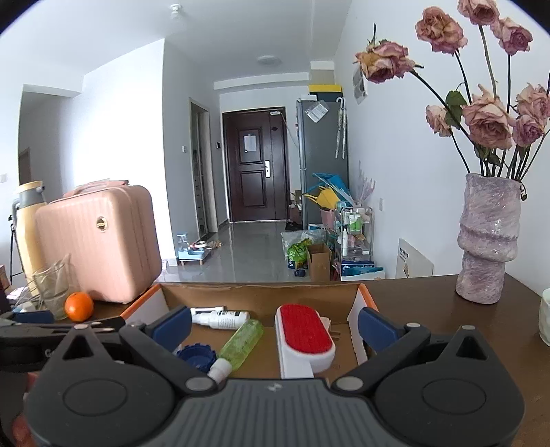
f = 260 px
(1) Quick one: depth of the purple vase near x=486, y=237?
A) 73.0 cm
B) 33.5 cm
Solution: B)
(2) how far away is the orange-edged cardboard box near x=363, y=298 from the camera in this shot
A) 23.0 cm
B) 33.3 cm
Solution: B)
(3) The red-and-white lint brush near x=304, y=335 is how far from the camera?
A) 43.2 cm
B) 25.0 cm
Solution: B)
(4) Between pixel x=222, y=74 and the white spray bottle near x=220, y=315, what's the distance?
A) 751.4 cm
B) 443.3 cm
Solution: B)
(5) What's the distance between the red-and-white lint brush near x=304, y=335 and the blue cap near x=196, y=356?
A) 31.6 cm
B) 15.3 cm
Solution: B)
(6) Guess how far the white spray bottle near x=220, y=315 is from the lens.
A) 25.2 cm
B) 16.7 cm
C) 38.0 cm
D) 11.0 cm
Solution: C)
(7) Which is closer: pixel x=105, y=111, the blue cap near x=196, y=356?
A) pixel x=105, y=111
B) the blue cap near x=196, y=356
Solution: B)
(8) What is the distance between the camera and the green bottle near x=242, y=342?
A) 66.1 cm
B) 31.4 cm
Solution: B)
